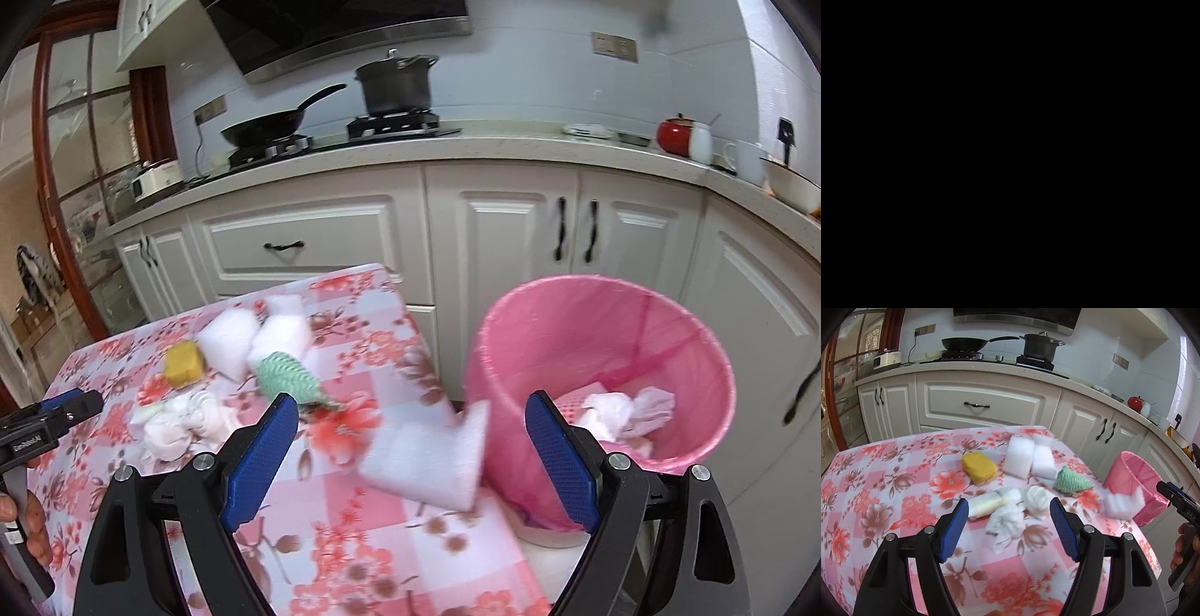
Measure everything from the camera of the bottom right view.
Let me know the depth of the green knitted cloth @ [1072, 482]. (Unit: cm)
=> Close to 26 cm.
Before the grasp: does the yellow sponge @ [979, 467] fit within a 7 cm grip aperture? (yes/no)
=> Yes
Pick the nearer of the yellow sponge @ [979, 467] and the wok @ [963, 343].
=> That's the yellow sponge.
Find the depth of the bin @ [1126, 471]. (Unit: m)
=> It's about 0.28 m away.
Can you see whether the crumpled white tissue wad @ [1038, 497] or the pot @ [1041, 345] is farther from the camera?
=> the pot
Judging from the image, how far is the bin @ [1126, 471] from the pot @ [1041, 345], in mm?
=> 748 mm or so.
